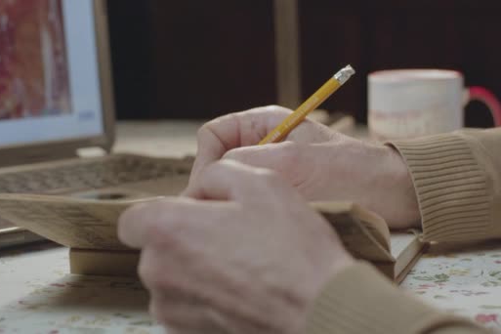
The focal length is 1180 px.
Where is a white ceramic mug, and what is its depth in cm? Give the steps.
Pixel: (421, 103)
Endpoints: (368, 105), (496, 99)
Span in pixels = √((496 - 368)² + (105 - 99)²) = 128 px
Physical span ≈ 10.2 cm
Distance from the camera = focal length · physical span / span in pixels = 1180 · 10.2 / 128 = 94.0 cm
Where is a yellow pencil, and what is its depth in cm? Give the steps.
Pixel: (309, 105)
Endpoints: (258, 144), (352, 67)
Span in pixels = √((352 - 258)² + (144 - 67)²) = 122 px
Physical span ≈ 7.5 cm
Distance from the camera = focal length · physical span / span in pixels = 1180 · 7.5 / 122 = 72.5 cm
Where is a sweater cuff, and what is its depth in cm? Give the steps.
Pixel: (448, 187)
Endpoints: (427, 137), (471, 239)
Span in pixels = √((471 - 427)² + (239 - 137)²) = 111 px
Physical span ≈ 6.7 cm
Distance from the camera = focal length · physical span / span in pixels = 1180 · 6.7 / 111 = 71.2 cm
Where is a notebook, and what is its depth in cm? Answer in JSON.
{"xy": [119, 259], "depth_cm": 66.7}
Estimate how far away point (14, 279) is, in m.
0.680
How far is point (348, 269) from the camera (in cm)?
53.2
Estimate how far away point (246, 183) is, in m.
0.552
